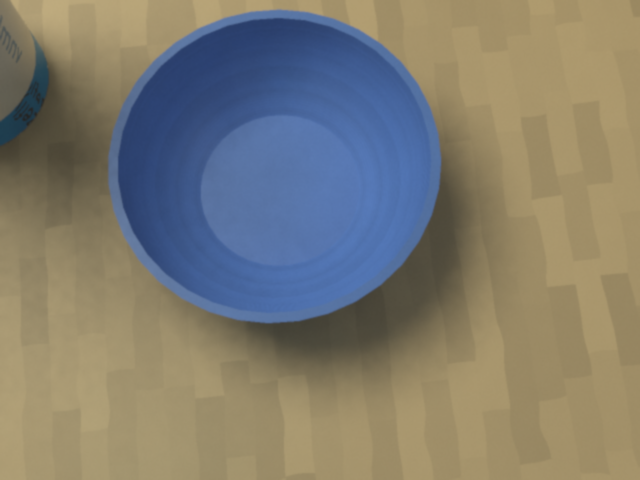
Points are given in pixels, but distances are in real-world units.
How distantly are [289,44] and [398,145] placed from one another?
50 mm

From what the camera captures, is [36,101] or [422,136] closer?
[422,136]

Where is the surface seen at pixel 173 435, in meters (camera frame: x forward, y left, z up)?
(0.297, 0.047, -0.062)

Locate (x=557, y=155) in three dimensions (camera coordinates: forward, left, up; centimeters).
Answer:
(32.0, -8.2, 2.9)

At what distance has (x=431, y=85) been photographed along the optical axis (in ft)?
1.076

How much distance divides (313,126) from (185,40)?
2.07 inches

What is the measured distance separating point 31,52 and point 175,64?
5.0cm

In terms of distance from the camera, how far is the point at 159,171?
30.6 cm

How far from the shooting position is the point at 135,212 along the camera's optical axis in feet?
0.955

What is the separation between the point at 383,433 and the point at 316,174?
3.49 inches

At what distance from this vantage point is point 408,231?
0.935 ft

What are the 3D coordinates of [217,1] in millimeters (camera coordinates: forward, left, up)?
(339, 37, 87)

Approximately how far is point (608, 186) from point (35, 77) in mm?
197

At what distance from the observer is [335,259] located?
304mm

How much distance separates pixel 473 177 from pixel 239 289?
89mm

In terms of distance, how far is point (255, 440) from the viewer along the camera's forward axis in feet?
0.971

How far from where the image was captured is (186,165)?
1.030 ft

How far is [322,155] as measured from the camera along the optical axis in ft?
1.042

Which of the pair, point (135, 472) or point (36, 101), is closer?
point (135, 472)

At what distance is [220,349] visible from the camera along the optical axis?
30.4 cm
